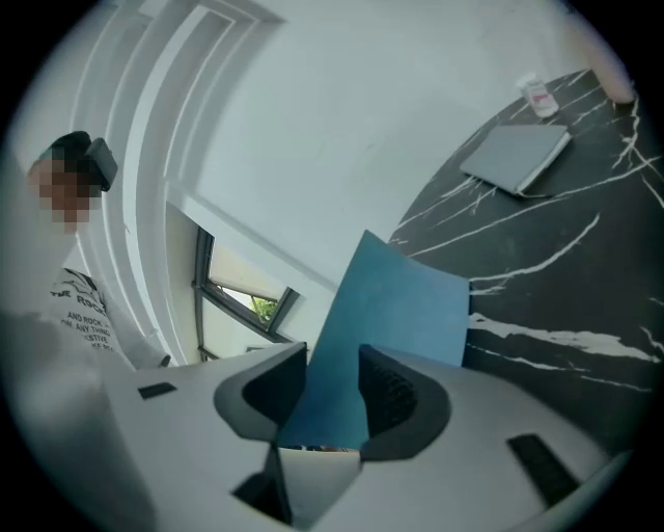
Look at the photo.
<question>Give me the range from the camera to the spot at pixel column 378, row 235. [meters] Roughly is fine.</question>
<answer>I'd estimate 0.59 meters.</answer>
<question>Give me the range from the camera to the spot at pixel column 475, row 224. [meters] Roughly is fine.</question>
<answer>I'd estimate 0.20 meters.</answer>
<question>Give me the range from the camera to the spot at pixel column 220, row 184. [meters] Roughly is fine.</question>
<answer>I'd estimate 0.57 meters.</answer>
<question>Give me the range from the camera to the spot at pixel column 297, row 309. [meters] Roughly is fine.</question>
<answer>I'd estimate 1.17 meters.</answer>
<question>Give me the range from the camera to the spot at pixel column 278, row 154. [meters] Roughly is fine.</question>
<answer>I'd estimate 0.50 meters.</answer>
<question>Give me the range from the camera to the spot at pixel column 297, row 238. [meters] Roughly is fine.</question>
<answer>I'd estimate 0.64 meters.</answer>
